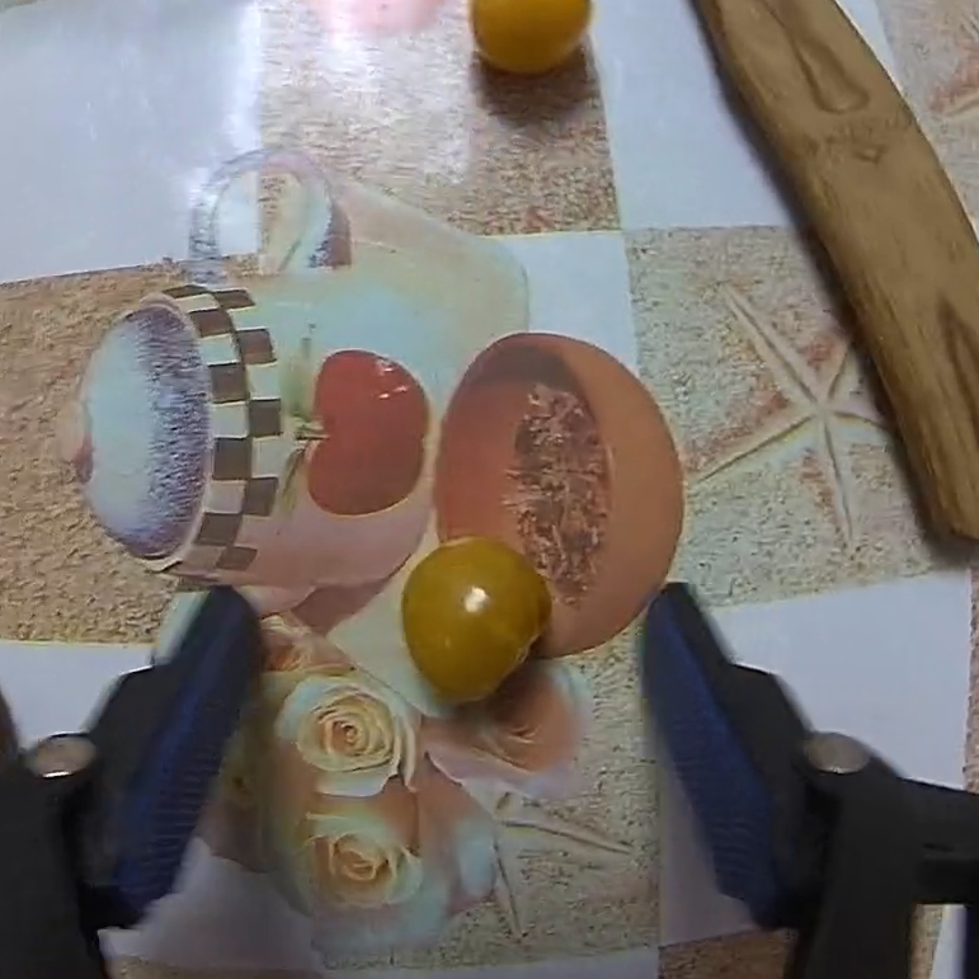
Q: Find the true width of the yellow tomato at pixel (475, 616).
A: About 23 mm
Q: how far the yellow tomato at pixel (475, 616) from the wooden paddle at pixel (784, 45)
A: About 113 mm
